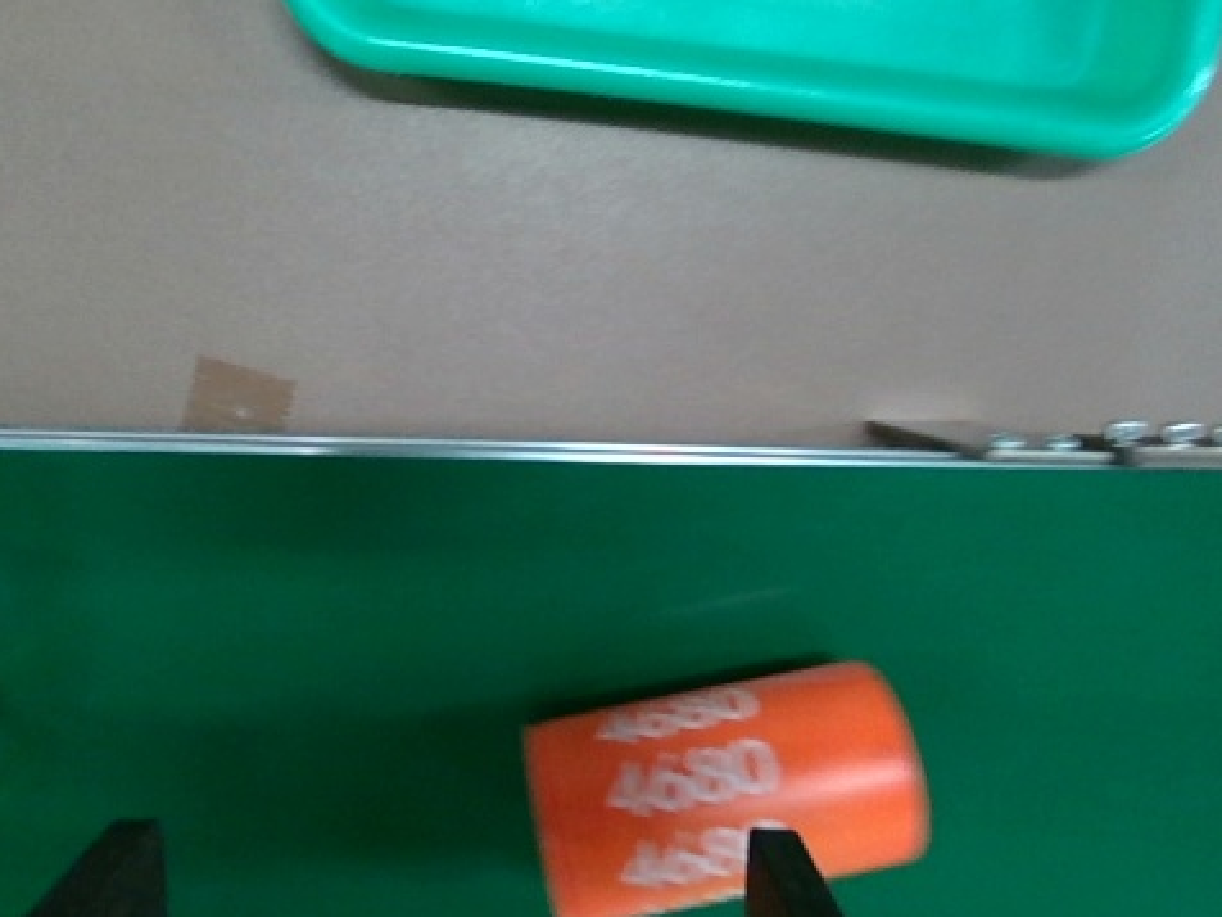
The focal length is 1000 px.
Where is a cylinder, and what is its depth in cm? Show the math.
Pixel: (722, 825)
Edges: (538, 830), (917, 752)
Size in pixels = sqrt((917 - 538)^2 + (830 - 752)^2) = 387 px
Real size: about 8.5 cm
Depth = focal length * real size / size in pixels = 1000 * 8.5 / 387 = 22.0 cm
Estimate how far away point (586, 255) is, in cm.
29.0
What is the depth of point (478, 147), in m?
0.283
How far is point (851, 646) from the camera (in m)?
0.244
